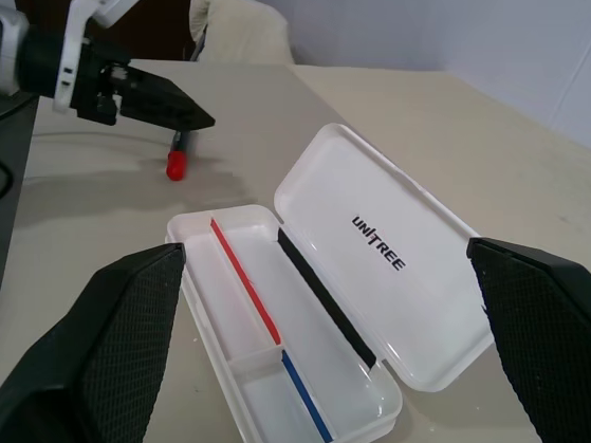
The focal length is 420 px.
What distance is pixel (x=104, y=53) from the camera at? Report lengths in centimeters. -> 31.1 cm
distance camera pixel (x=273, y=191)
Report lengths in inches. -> 16.0 in
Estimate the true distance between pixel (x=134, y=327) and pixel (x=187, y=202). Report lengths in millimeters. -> 314 mm
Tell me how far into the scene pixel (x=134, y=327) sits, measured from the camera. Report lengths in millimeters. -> 71 mm
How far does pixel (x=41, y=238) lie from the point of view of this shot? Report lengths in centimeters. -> 31.2 cm
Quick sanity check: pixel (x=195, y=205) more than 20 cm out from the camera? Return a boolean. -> true
